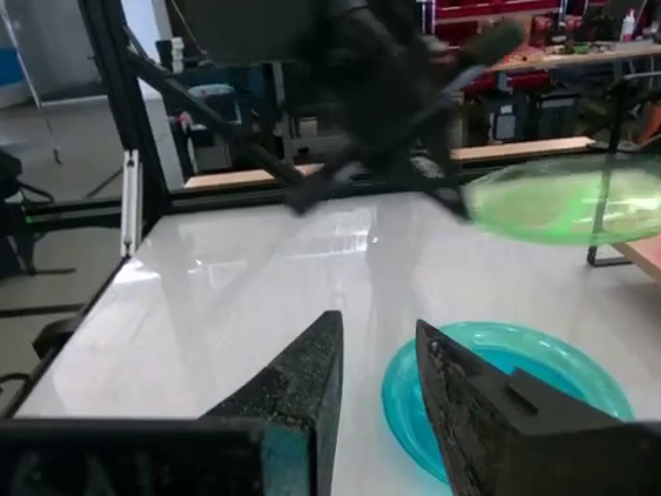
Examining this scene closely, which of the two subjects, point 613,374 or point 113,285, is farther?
point 113,285

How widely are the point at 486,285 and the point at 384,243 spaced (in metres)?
0.133

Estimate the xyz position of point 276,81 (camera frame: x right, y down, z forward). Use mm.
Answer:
(-307, -940, 2533)

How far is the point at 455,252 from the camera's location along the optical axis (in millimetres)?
486

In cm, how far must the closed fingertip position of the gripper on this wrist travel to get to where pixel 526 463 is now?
5.6

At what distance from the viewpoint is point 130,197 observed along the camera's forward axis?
1.913 feet

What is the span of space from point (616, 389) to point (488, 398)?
0.295 metres

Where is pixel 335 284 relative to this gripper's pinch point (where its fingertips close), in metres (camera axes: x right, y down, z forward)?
(-0.005, 0.018, 0.343)

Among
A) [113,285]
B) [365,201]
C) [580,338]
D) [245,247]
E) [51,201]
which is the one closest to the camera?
[580,338]

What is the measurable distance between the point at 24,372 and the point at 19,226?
37.6cm

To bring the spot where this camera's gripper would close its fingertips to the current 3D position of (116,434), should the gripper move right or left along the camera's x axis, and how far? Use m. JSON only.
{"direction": "left", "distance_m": 0.028}

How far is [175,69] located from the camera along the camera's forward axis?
236.9 centimetres

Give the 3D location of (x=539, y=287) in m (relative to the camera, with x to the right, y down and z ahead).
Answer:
(0.195, 0.037, 0.417)

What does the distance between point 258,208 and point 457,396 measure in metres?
0.585

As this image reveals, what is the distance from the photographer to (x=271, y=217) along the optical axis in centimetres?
61.0

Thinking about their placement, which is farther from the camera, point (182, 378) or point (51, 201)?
point (51, 201)

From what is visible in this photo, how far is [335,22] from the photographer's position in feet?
0.840

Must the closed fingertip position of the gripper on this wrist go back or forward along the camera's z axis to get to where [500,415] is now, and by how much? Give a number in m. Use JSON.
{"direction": "back", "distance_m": 0.047}

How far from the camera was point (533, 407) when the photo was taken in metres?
0.061

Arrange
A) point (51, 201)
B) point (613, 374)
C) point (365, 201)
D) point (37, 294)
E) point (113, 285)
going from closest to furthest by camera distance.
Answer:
point (613, 374)
point (113, 285)
point (365, 201)
point (51, 201)
point (37, 294)

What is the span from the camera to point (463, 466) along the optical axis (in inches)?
3.00

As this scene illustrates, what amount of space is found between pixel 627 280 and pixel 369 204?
0.315 metres

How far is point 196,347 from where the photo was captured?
1.259 ft

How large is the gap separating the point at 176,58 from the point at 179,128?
0.363m

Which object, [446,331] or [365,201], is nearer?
[446,331]

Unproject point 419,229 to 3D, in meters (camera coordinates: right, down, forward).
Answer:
(0.108, -0.022, 0.542)

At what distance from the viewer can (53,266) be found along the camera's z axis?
2.305 metres
